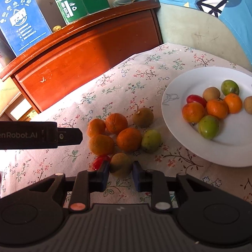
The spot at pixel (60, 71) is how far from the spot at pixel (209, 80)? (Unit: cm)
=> Close to 34.7 cm.
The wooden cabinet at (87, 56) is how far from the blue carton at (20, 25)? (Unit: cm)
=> Close to 24.7 cm.
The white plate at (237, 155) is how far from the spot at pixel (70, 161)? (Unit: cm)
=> Close to 23.2 cm.
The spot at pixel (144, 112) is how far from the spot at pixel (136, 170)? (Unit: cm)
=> Close to 10.9 cm.
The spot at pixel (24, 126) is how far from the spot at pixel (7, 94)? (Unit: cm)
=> Close to 41.6 cm.
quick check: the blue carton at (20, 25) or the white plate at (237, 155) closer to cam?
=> The white plate is nearer the lens.
